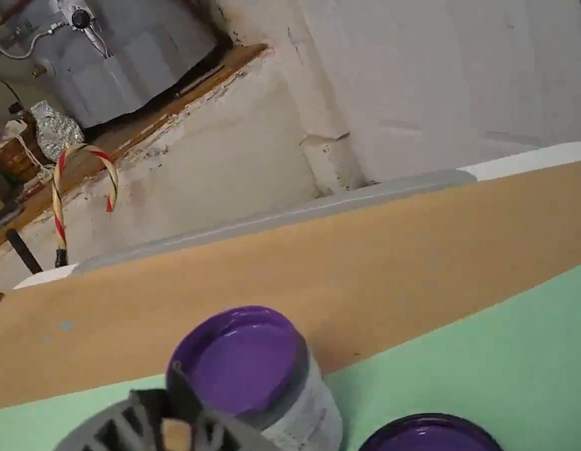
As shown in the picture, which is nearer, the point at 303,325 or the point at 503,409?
the point at 503,409

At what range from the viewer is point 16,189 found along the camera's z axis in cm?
153.8

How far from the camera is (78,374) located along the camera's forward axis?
376 millimetres

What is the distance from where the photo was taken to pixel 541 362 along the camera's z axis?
0.260 m

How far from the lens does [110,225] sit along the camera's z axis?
4.847ft

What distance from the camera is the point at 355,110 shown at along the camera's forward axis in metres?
1.666

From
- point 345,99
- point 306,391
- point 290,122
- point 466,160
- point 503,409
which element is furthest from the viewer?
point 290,122

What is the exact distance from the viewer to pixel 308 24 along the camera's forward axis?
5.123 ft

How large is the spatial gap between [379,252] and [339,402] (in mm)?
128

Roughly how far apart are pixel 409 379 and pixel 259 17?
5.206 feet

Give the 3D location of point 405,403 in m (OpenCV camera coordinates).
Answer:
(0.064, 0.093, 0.266)

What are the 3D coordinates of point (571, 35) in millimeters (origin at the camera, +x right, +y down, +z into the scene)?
(548, -364, 982)

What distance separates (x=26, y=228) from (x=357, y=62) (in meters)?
1.086

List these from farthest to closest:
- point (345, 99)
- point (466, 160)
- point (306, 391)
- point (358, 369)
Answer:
1. point (345, 99)
2. point (466, 160)
3. point (358, 369)
4. point (306, 391)

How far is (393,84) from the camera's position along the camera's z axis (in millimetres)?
1472

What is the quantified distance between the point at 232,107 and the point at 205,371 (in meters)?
1.492

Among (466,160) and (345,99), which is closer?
(466,160)

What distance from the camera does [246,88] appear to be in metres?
1.663

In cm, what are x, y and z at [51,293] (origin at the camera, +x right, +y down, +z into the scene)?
(-26.2, 7.3, 50.3)

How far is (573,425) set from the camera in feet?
0.748

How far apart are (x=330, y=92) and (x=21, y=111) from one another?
3.528ft

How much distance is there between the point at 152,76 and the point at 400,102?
2.479 ft

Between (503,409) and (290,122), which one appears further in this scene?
(290,122)
